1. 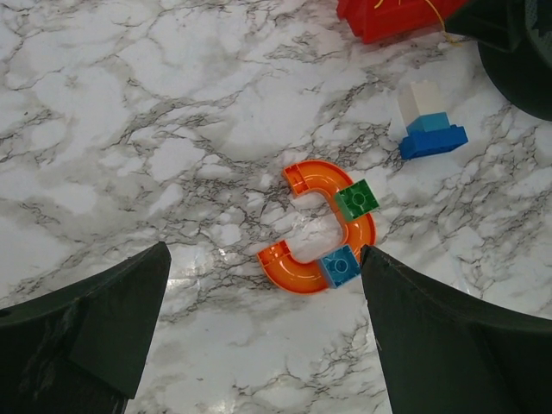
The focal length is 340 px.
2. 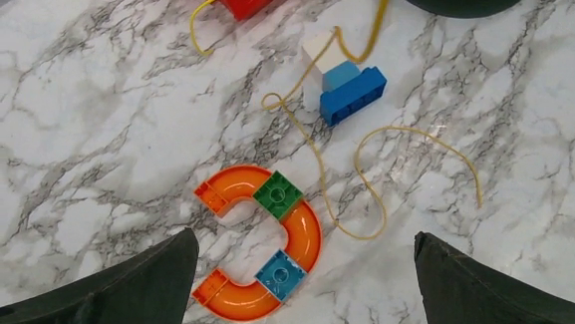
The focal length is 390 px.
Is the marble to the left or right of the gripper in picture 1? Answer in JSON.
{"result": "left"}
